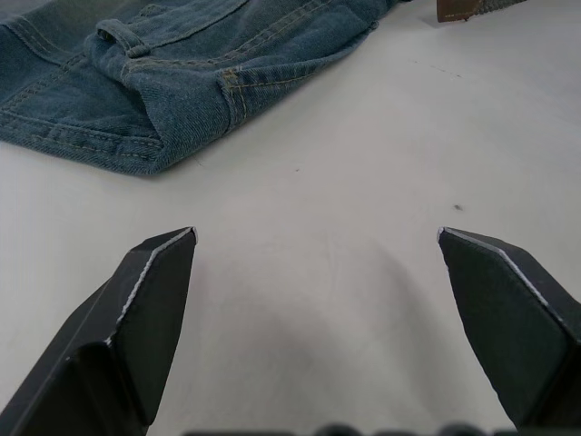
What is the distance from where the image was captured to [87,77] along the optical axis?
0.713ft

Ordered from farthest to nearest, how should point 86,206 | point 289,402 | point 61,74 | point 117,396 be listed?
point 61,74, point 86,206, point 289,402, point 117,396

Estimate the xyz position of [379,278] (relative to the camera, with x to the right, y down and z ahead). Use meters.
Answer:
(0.033, 0.024, 0.132)

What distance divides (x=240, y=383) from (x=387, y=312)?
5.4 centimetres

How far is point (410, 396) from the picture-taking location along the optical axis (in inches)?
4.17

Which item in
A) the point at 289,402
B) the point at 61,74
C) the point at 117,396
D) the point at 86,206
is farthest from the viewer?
the point at 61,74

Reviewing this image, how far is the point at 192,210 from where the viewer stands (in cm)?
15.5

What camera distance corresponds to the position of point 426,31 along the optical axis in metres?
0.25

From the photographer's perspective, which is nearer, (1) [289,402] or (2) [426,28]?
(1) [289,402]

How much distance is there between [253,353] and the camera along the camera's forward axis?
116 millimetres

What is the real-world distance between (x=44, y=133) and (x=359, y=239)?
0.568 ft

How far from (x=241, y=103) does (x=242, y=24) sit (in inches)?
3.34

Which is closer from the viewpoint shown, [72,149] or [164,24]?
[72,149]

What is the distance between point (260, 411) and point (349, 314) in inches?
1.67

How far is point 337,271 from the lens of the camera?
13.5cm

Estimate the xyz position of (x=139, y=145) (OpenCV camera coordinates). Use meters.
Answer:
(-0.074, -0.033, 0.174)

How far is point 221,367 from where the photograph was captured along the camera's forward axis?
11.3 cm

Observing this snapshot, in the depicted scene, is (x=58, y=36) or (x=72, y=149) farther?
(x=58, y=36)

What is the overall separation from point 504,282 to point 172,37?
8.96 inches

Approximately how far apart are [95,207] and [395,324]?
13.4 cm

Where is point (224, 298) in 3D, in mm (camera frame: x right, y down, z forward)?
(-23, 30, 128)

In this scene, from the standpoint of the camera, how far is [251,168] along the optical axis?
0.560 ft

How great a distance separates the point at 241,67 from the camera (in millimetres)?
184
